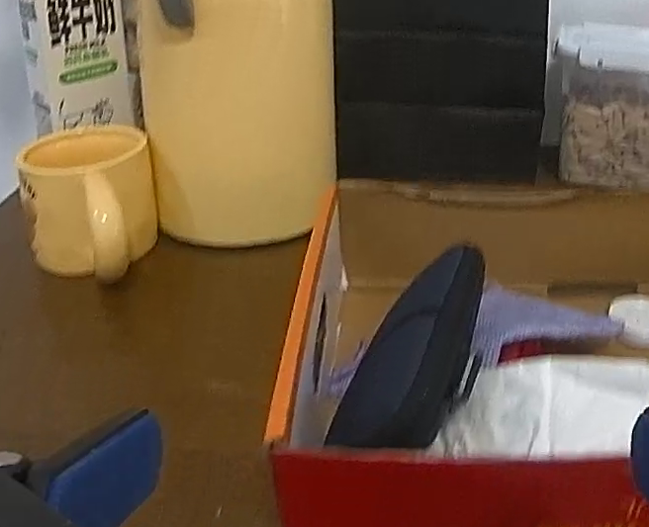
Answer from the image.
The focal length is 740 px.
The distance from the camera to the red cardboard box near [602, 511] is 227 mm.
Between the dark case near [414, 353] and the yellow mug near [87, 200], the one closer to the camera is the dark case.
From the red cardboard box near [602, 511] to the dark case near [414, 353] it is 95 mm.
